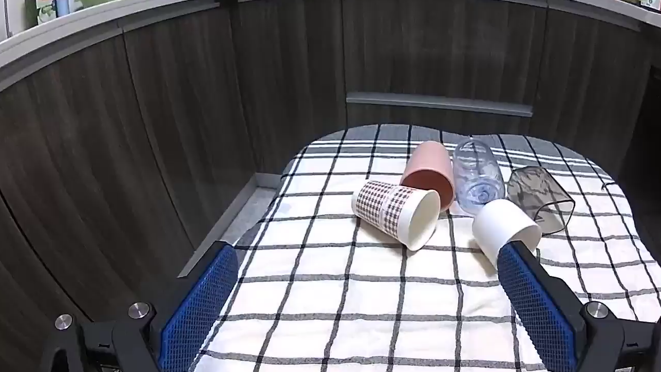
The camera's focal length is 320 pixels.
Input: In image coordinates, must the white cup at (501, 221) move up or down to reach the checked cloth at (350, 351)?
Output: down
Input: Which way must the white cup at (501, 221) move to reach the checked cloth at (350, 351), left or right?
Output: left
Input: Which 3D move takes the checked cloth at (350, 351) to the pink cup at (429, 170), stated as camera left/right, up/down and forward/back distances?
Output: 9.3 centimetres right, 15.9 centimetres up and 14.3 centimetres forward
